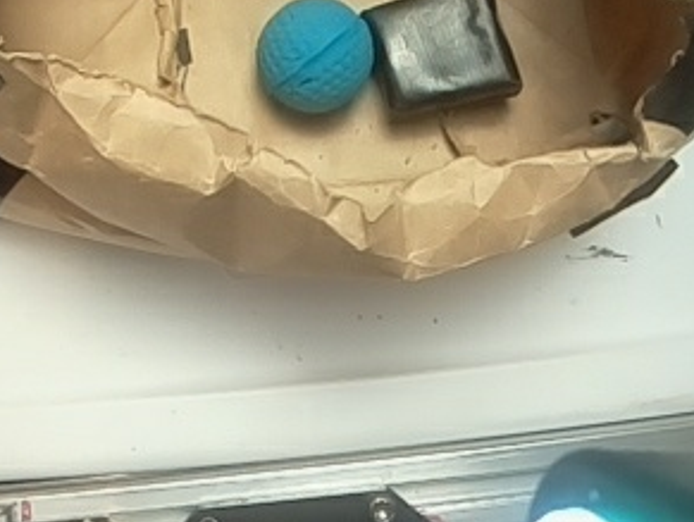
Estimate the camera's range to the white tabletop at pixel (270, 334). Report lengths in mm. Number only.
287

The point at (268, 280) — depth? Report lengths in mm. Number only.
289

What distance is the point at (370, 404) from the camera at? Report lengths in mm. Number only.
291

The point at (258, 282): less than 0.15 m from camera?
No.

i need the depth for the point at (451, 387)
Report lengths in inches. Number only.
11.7

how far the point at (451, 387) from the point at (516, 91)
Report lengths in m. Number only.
0.107

